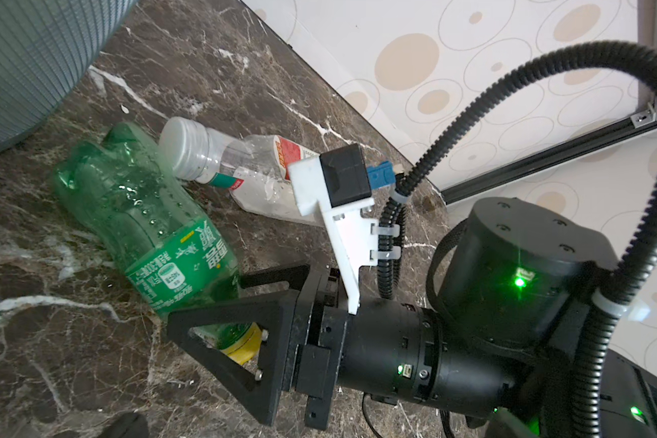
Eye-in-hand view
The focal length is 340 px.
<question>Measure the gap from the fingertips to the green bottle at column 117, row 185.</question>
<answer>15.8 cm.</answer>
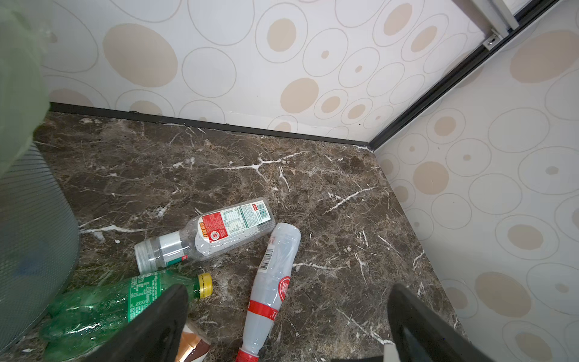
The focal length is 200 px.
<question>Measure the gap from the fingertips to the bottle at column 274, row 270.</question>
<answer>25.0 cm.</answer>
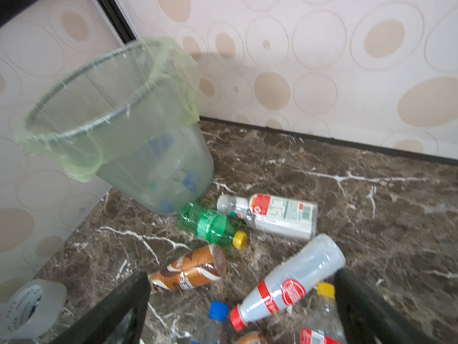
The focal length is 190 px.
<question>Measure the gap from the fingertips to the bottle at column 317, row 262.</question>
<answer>25.6 cm.</answer>
